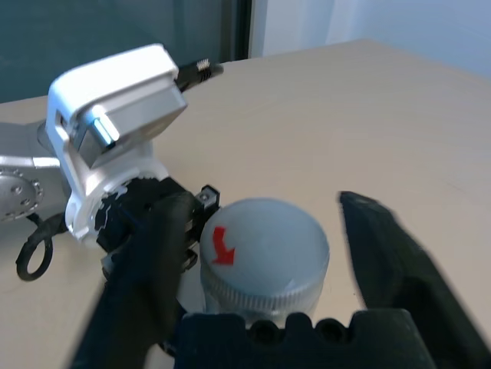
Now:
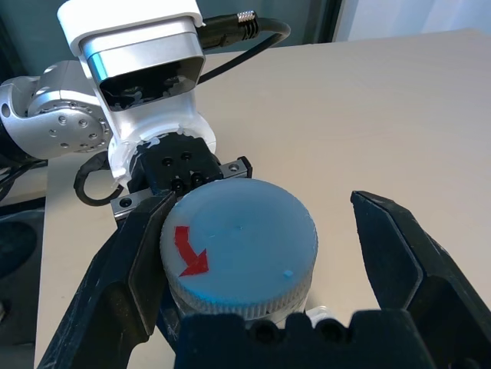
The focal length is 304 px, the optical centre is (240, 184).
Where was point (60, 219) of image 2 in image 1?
out of view
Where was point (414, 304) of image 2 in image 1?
on the gripper
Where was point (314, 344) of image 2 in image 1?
on the gripper
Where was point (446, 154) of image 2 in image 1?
[373, 150]
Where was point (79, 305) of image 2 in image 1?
on the gripper
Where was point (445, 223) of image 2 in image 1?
hidden
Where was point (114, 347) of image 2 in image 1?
on the gripper
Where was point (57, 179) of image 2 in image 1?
out of view
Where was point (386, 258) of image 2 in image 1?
on the gripper
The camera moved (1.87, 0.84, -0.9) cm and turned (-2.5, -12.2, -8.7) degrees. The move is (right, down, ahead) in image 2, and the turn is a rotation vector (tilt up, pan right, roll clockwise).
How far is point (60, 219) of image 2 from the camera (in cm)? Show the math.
In image 1: out of view, so can't triangulate
Estimated depth ~ 35.8 cm
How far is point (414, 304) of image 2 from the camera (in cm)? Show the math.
In image 1: it moves with the camera, so can't triangulate
Estimated depth ~ 8.2 cm
